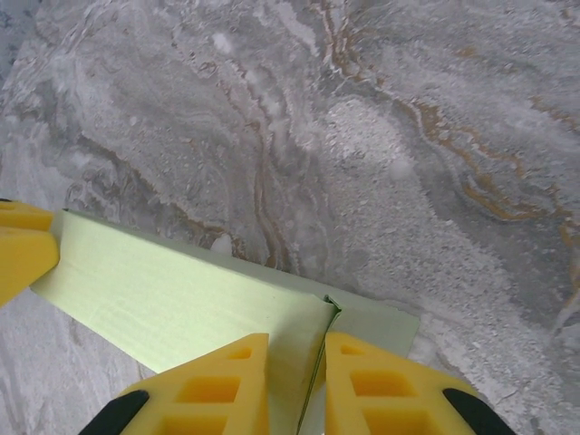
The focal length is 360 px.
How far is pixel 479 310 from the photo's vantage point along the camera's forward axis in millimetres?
162

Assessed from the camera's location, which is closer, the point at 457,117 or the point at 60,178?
the point at 457,117

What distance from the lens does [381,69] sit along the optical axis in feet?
0.719

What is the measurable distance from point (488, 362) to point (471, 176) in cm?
8.8

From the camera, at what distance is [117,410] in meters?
0.059

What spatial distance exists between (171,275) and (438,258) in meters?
0.127

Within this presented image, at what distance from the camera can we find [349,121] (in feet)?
0.724

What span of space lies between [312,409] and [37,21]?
0.677 metres

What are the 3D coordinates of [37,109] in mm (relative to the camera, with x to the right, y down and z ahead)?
(-327, -140, 452)

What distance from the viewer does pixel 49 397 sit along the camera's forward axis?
297 mm

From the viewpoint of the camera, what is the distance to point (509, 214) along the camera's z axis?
0.166m

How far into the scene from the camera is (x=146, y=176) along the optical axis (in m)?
0.307

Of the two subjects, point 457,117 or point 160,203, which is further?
point 160,203

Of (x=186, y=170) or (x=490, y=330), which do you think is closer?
(x=490, y=330)

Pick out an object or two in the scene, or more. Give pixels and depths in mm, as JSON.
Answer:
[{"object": "marble table", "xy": [408, 136], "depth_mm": 200}, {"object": "paper box", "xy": [181, 299], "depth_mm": 114}]

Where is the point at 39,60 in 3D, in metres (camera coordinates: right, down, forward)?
(-0.351, -0.220, 0.488)

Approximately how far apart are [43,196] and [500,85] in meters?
0.436

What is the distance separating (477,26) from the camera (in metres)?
0.196
